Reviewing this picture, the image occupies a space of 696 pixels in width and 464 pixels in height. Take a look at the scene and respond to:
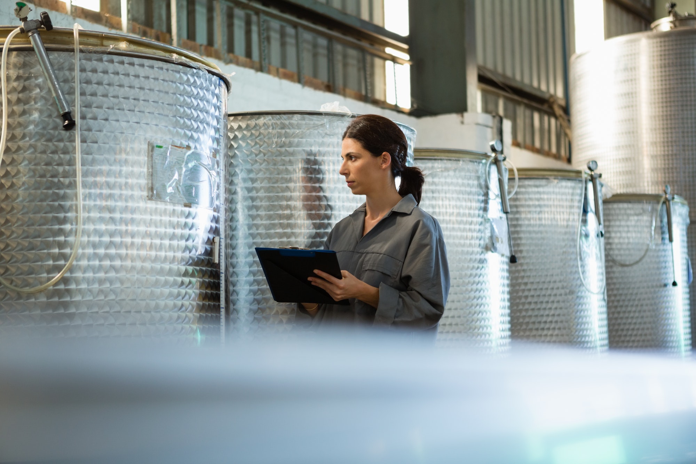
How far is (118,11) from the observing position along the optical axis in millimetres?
5625

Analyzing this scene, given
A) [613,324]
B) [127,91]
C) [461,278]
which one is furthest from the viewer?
[613,324]

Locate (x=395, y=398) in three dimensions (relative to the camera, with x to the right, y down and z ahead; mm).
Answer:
(132, 459, 2205)

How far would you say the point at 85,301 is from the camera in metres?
2.24

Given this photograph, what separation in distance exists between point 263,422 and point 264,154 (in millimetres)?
1413

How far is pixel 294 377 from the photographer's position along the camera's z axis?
2625 mm

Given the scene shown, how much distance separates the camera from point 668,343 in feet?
19.9

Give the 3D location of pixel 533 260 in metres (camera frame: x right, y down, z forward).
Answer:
(1.13, 0.18, 4.86)

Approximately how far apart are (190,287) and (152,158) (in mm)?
415

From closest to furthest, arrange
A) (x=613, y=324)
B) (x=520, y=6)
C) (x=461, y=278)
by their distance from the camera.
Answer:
(x=461, y=278), (x=613, y=324), (x=520, y=6)

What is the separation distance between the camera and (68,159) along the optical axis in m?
2.23

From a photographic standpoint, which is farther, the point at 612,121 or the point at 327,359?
the point at 612,121

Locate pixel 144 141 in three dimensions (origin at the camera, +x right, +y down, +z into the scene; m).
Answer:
(-0.60, -0.27, 2.37)

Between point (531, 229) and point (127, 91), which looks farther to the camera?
point (531, 229)

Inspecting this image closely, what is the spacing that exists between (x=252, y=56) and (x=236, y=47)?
0.19m

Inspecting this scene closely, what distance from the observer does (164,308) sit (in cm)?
239

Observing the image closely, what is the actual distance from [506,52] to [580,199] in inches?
246

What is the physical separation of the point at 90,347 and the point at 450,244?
2.11 m

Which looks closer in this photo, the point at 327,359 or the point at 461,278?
the point at 327,359

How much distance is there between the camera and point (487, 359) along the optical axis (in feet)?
12.9

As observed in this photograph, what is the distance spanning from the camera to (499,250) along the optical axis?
4098 millimetres

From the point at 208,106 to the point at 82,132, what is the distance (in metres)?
0.47

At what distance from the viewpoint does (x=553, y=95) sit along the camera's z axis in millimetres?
11836
